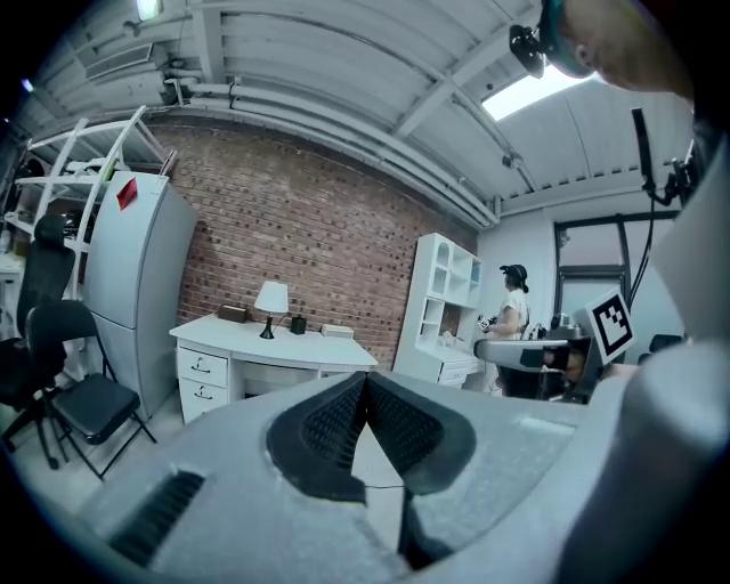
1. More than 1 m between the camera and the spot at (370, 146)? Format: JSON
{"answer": true}
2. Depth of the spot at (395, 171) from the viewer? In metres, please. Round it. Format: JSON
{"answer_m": 1.6}
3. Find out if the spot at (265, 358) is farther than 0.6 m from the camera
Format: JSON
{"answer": true}
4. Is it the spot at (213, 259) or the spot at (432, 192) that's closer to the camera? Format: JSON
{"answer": "spot at (213, 259)"}
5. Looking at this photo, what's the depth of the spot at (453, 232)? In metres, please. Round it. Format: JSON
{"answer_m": 2.2}
